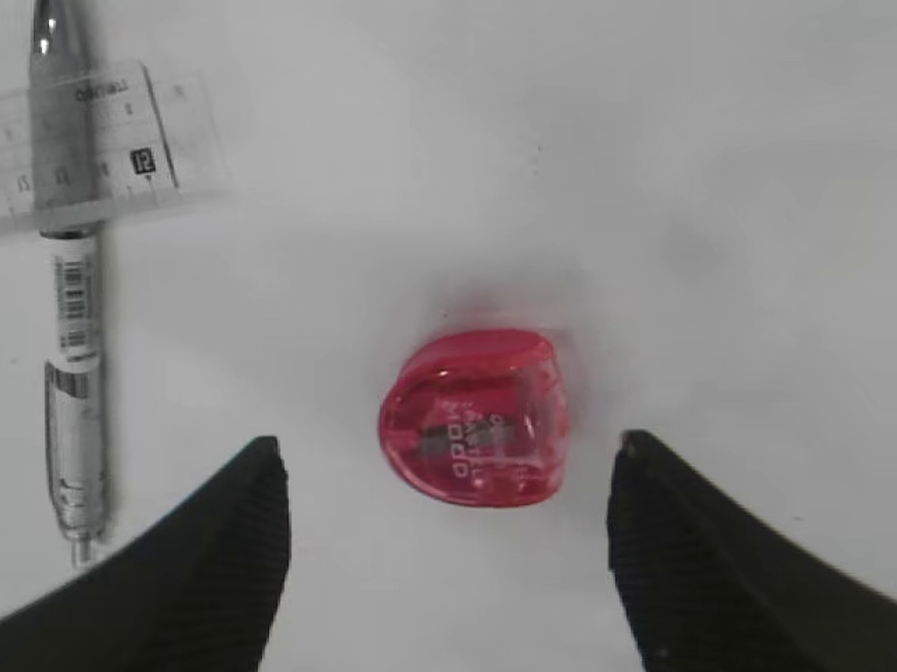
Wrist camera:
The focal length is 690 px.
How far in front of the tool tip does the red sharpener @ [477, 415] sit along the gripper's pointing direction, ignoring sideways offset?
(A) 2.4 cm
(B) 5.1 cm
A
Relative to my fingertips, how far to the side is the red sharpener @ [477, 415]?
0.7 cm right
